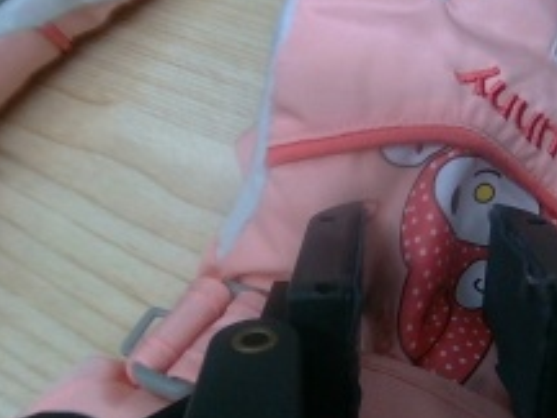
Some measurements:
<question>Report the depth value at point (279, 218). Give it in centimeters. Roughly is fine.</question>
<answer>Close to 11 centimeters.</answer>
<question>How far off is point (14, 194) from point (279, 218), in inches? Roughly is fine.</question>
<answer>About 4 inches, straight-line.</answer>
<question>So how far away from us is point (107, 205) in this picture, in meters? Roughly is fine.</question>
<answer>0.16 meters.</answer>
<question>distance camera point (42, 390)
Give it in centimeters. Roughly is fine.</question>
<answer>Somewhere near 14 centimeters.</answer>
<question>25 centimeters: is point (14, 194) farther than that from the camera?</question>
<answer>No.</answer>
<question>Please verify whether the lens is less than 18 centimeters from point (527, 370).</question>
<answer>Yes.</answer>
